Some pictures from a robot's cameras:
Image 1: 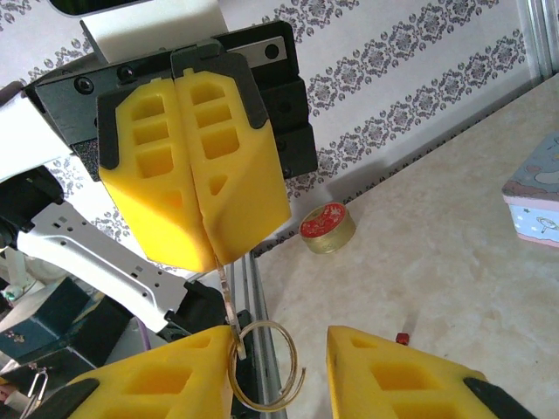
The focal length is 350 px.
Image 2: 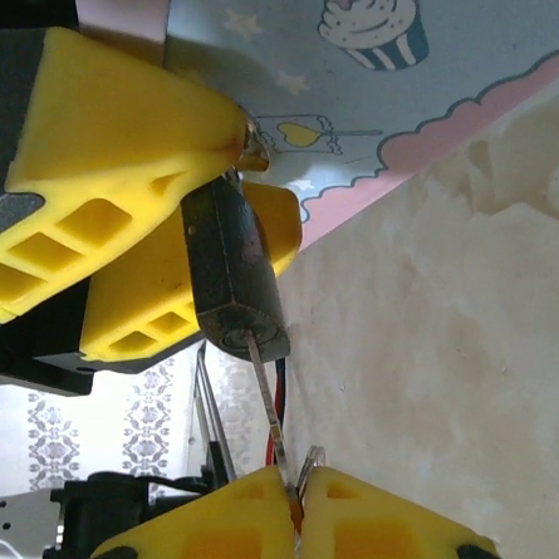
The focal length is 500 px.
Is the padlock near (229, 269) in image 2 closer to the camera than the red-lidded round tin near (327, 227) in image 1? yes
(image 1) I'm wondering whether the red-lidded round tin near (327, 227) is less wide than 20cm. yes
